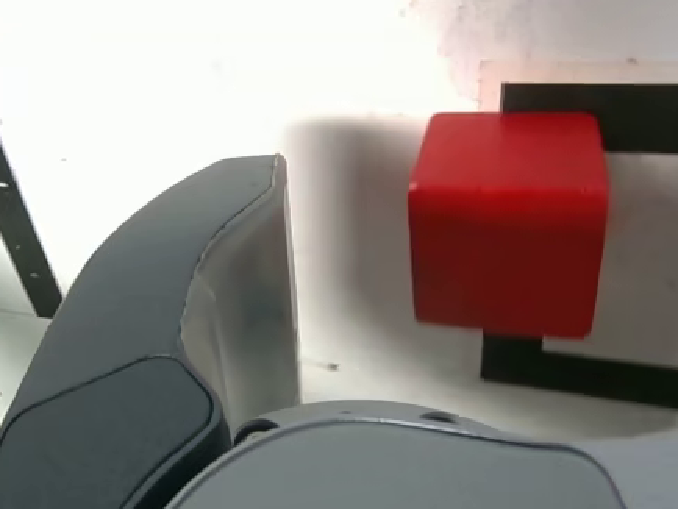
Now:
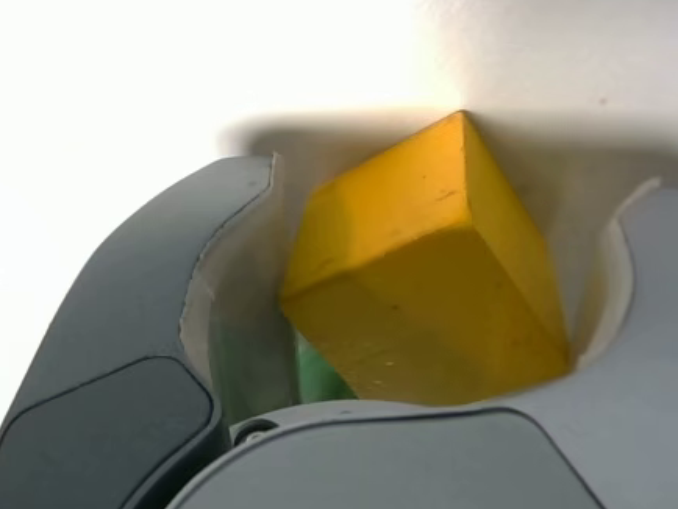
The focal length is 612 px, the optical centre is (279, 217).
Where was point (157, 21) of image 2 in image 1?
out of view
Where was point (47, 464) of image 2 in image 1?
on the gripper
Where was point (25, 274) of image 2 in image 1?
out of view
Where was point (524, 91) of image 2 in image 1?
out of view
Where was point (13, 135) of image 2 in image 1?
out of view
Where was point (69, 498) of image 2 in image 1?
on the gripper
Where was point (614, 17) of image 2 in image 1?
out of view
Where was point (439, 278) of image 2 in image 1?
out of view
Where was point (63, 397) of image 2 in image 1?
on the gripper
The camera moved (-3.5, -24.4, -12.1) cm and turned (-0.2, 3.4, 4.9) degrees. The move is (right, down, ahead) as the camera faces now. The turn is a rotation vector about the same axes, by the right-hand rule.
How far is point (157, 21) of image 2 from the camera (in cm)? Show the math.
Same point in image 1: out of view, so can't triangulate
Depth: about 13.1 cm
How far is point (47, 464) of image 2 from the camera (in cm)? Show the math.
Same point in image 1: it moves with the camera, so can't triangulate
Depth: about 6.5 cm
